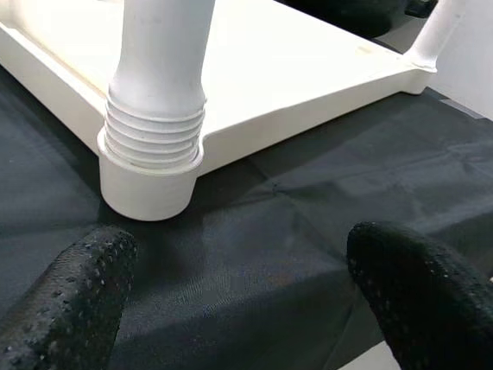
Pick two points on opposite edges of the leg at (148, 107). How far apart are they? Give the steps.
Actual size ~ 4.6 cm
Endpoints: (106, 104), (204, 112)
Size in pixels = sqrt((204 - 106)**2 + (112 - 104)**2) = 98 px
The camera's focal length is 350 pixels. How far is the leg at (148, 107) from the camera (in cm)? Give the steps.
Distance from the camera = focal length * actual size / size in pixels = 350 * 4.6 / 98 = 16.4 cm
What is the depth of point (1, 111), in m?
0.253
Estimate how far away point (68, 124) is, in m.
0.238
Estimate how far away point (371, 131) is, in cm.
36.6
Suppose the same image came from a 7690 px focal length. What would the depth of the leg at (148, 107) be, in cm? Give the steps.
Distance from the camera = focal length * actual size / size in pixels = 7690 * 4.6 / 98 = 361.0 cm
